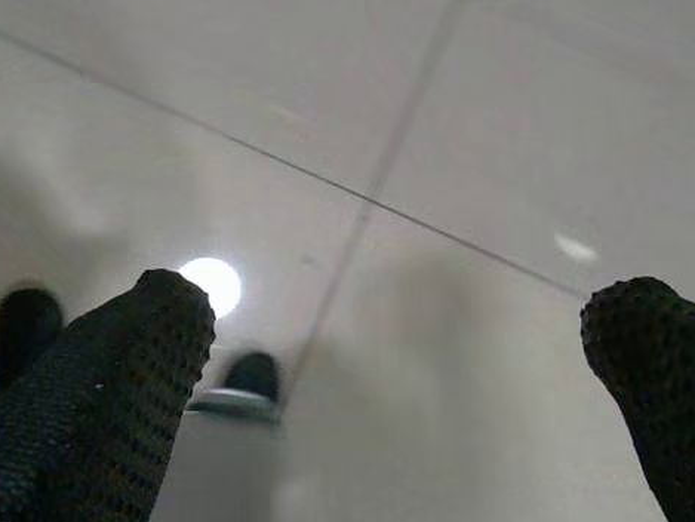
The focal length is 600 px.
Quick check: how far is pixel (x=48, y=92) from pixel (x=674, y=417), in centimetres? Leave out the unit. 66.9
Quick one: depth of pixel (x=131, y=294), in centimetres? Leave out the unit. 9.0
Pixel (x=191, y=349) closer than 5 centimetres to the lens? No
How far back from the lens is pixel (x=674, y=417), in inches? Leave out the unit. 3.1
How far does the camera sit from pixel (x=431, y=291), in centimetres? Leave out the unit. 63.6
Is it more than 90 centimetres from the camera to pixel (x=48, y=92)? No
